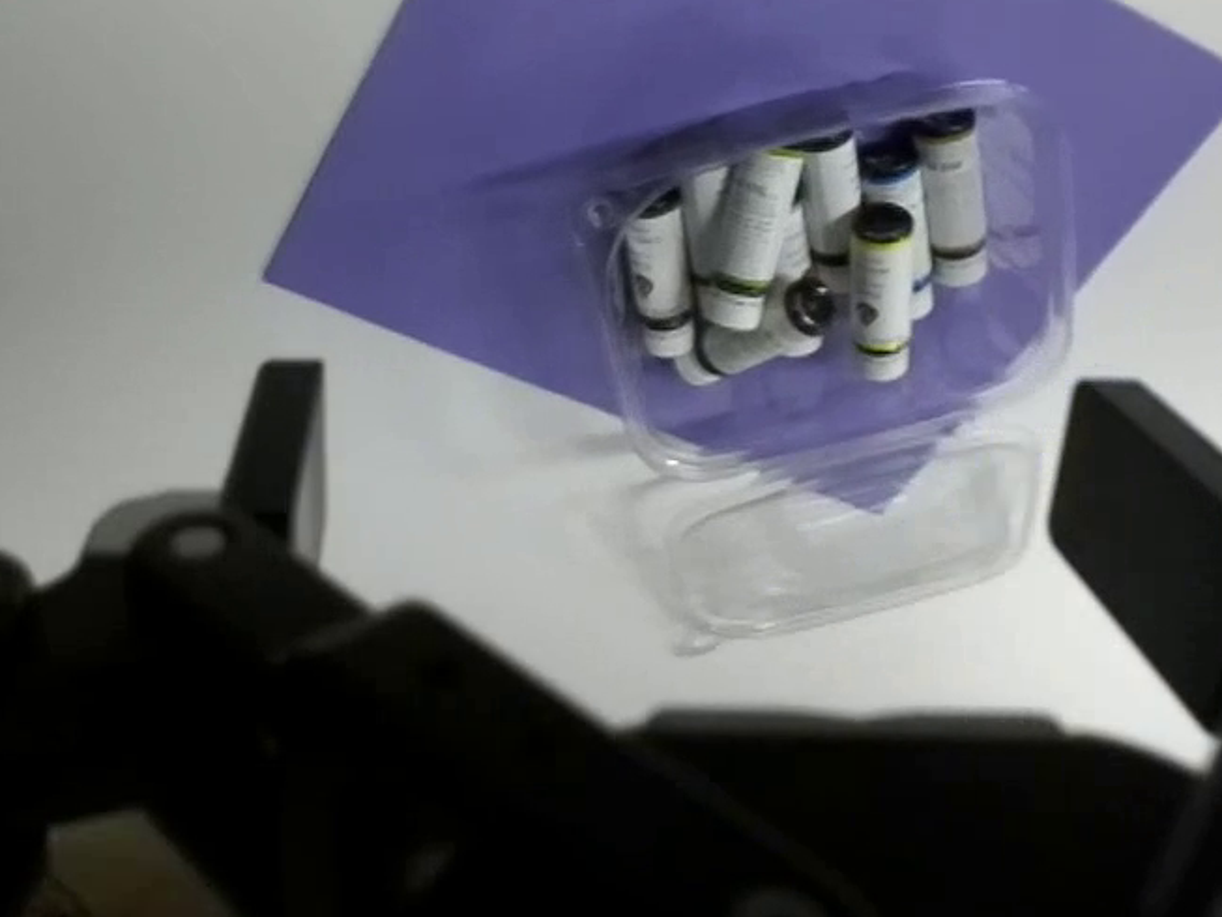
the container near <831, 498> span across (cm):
20.6
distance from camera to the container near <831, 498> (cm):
66.3
